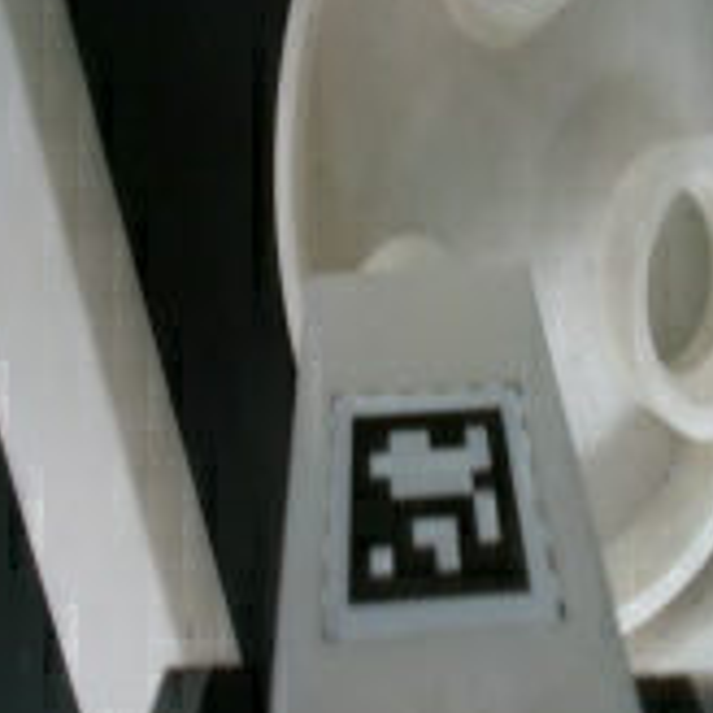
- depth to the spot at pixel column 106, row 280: 14.1 cm
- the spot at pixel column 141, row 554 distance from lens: 13.1 cm
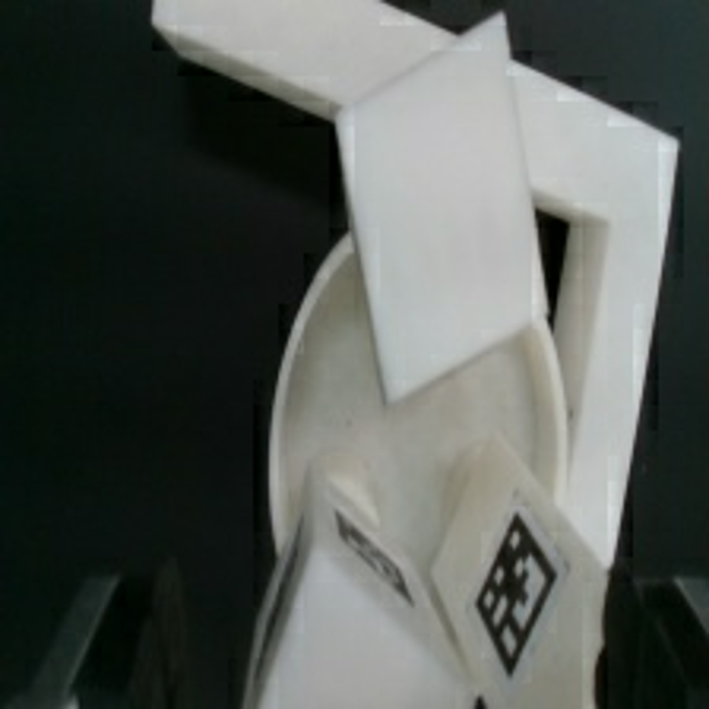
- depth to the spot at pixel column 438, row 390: 18.9 cm
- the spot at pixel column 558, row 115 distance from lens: 16.3 cm
